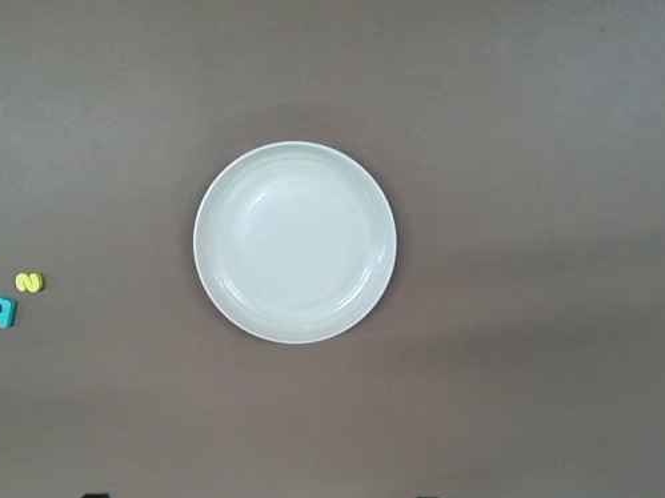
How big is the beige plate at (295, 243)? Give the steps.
Real span ≈ 20.2 cm
Edges: (192, 243), (397, 243)
Apparent span = 397 − 192 = 205 px
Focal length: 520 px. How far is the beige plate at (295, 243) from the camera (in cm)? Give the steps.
Distance = focal length × real span / apparent span = 520 × 20.2 / 205 = 51.2 cm
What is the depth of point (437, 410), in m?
0.575
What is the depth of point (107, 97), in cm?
49.2
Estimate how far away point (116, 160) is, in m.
0.508
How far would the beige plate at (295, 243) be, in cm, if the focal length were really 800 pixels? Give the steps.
Distance = focal length × real span / apparent span = 800 × 20.2 / 205 = 78.8 cm
